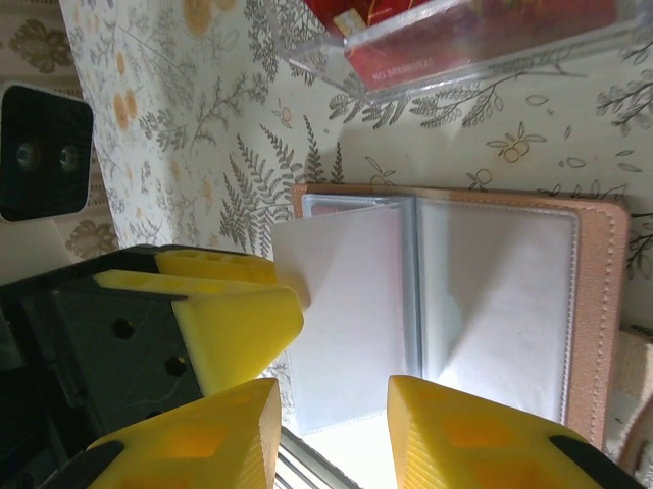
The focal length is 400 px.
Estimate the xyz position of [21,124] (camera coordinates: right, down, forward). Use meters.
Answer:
(-0.095, -0.037, 0.122)

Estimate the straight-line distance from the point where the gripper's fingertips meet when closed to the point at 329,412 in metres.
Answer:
0.076

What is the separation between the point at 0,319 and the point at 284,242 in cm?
8.4

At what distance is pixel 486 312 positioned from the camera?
146mm

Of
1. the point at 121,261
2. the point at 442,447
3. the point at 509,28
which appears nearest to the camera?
the point at 442,447

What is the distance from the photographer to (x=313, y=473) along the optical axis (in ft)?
1.019

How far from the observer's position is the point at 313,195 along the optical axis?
0.694 ft

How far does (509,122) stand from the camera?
0.135m

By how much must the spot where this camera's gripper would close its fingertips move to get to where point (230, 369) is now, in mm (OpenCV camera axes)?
(-30, 1, 22)

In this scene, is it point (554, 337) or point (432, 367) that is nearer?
point (554, 337)

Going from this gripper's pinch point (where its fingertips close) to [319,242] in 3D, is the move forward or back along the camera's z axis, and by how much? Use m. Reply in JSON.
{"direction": "forward", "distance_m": 0.049}

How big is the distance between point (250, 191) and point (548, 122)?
0.626 ft

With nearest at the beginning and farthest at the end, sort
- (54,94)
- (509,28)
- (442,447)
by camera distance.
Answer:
(442,447) < (509,28) < (54,94)

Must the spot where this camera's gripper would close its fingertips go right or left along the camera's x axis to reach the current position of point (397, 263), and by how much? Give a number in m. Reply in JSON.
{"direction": "right", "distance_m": 0.026}

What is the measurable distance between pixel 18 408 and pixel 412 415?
0.368 feet

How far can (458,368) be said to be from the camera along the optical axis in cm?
16.3

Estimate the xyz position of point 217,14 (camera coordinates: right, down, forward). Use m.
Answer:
(-0.070, -0.143, 0.247)

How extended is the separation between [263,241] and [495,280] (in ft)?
0.563

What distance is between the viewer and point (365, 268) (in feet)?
0.501

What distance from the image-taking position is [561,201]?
0.122 meters

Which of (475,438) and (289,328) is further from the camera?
(289,328)

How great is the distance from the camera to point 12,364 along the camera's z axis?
0.113 meters

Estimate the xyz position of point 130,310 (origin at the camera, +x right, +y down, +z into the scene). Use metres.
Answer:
(-0.054, 0.018, 0.108)

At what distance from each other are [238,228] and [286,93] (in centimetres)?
11.6

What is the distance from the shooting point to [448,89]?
0.487ft

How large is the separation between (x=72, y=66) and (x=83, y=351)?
618 mm

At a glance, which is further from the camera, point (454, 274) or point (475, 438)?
point (454, 274)
